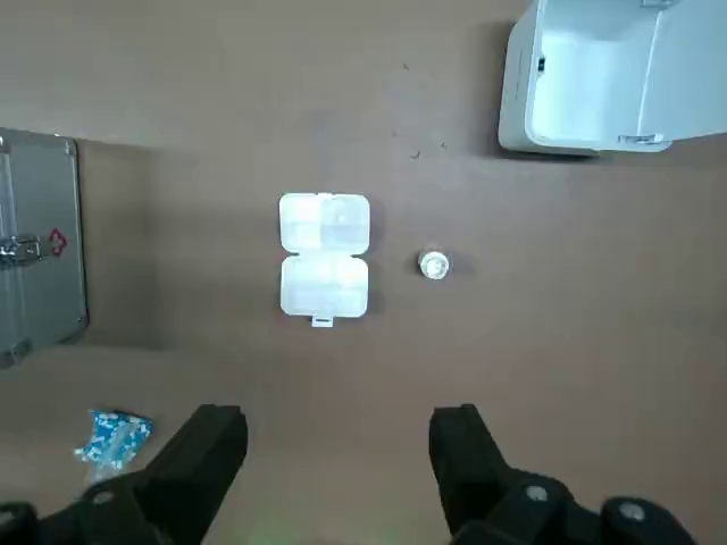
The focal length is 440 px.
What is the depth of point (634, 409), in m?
0.606
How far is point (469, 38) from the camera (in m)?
0.512
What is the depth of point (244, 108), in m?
0.532
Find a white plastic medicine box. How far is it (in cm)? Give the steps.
Location: (324, 226)
Edge pixels: (324, 193), (324, 326)
Size in the image = 326 − 193 = 133 px
True size ≈ 16.4 cm
Distance = focal length × true size / size in the image = 440 × 16.4 / 133 = 54.3 cm
